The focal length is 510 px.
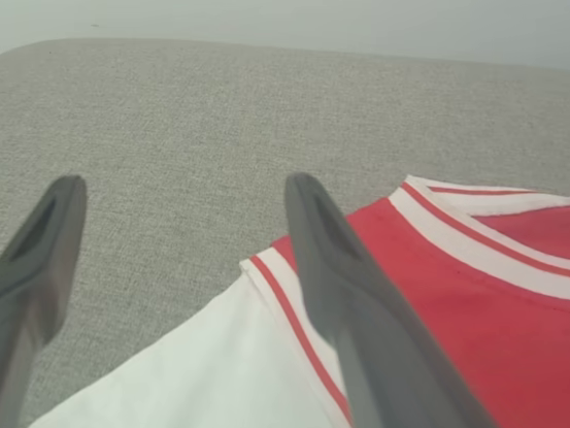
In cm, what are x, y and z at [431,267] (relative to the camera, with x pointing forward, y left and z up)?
(23.7, -6.2, -2.3)

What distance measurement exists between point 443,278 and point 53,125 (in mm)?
255

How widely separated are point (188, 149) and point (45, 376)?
0.505ft

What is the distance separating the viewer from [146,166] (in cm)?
28.6

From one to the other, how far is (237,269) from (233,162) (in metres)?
0.08

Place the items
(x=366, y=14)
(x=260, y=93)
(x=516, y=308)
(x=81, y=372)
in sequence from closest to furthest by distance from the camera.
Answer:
(x=81, y=372)
(x=516, y=308)
(x=260, y=93)
(x=366, y=14)

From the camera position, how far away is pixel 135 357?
0.654 feet

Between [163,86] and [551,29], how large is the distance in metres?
0.45

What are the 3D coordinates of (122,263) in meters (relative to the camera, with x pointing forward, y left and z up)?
(0.231, 0.077, -0.024)

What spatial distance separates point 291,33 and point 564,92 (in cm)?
33.7

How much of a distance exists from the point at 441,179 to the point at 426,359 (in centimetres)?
23.0

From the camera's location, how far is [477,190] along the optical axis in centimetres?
27.6

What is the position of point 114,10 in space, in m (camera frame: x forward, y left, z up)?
(0.627, 0.228, 0.273)

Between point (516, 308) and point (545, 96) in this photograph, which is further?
point (545, 96)

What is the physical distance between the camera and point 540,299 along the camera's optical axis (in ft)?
0.75

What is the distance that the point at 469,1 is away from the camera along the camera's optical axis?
570 mm

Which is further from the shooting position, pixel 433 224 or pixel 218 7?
pixel 218 7

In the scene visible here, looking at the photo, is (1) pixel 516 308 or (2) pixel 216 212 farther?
(2) pixel 216 212

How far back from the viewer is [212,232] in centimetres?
24.9

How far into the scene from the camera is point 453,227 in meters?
0.25

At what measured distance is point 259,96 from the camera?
357 millimetres

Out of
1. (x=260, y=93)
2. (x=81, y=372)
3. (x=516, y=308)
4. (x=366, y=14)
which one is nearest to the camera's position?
(x=81, y=372)

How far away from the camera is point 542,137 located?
1.057 ft
